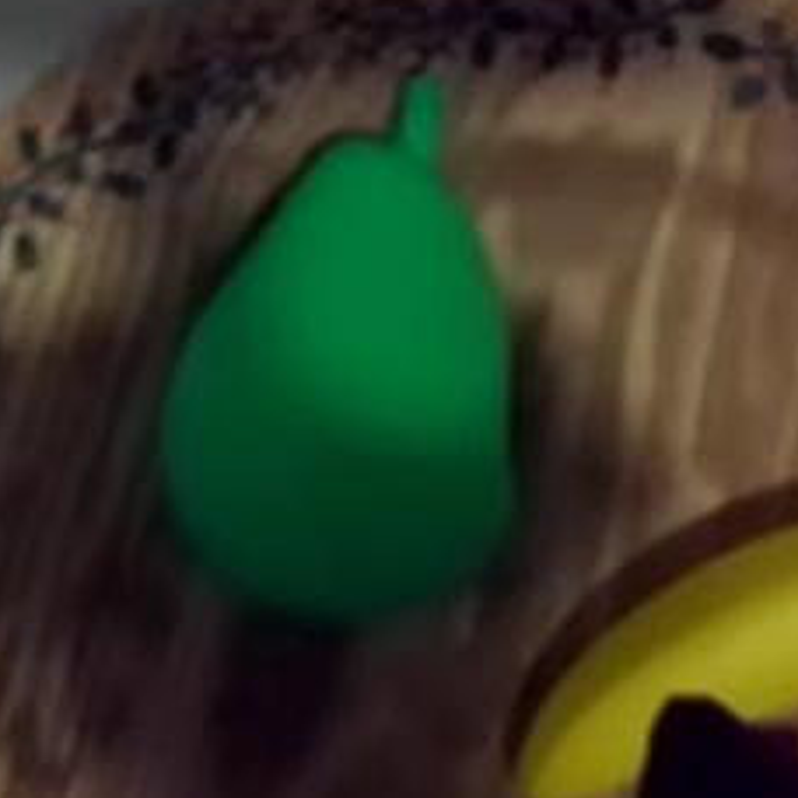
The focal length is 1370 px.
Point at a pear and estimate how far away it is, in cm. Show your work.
Position in the image: (337, 411)
Edges: (329, 144), (341, 623)
Apparent span = √((341 − 329)² + (623 − 144)²) = 479 px
Actual span ≈ 8.2 cm
Depth = focal length × actual span / apparent span = 1370 × 8.2 / 479 = 23.5 cm
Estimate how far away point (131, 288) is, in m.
0.26
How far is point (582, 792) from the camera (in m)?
0.25
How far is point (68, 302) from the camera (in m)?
0.26
